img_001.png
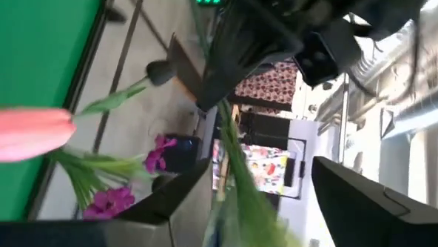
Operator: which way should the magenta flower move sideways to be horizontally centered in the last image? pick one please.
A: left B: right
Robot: B
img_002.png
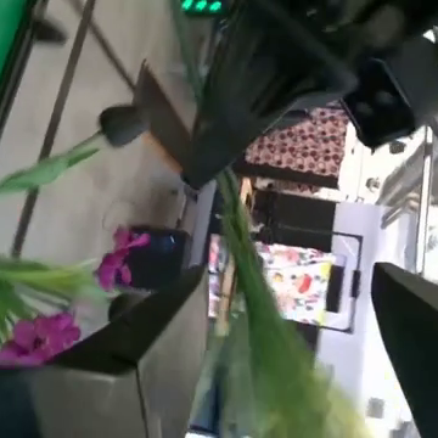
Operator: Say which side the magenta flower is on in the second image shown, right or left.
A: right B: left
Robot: B
